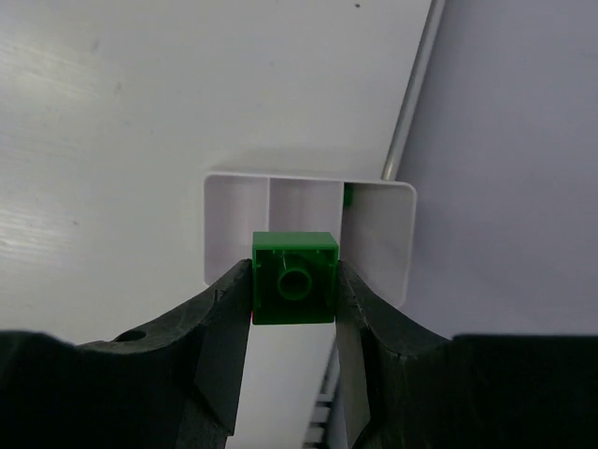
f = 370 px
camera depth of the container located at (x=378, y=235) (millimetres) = 313
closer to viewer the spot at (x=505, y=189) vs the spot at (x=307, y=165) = spot at (x=505, y=189)
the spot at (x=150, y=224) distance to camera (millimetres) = 340
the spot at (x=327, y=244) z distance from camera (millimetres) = 137
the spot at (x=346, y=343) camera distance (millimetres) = 98
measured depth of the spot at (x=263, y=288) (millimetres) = 137
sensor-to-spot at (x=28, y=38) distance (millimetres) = 285
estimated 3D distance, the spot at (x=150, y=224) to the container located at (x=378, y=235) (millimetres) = 208
